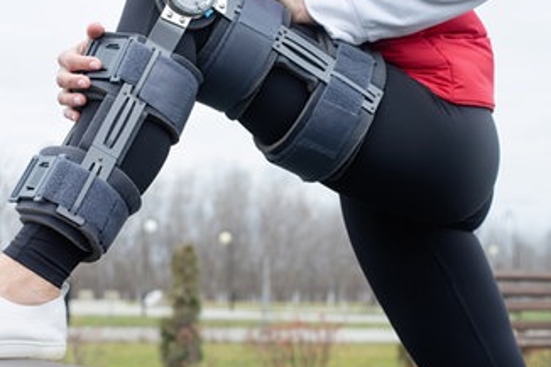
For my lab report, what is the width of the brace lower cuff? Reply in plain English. The breadth of the brace lower cuff is about 0.12 meters.
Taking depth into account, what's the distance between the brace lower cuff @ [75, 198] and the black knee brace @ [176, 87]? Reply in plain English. The Euclidean distance from the brace lower cuff @ [75, 198] to the black knee brace @ [176, 87] measures 0.17 meters.
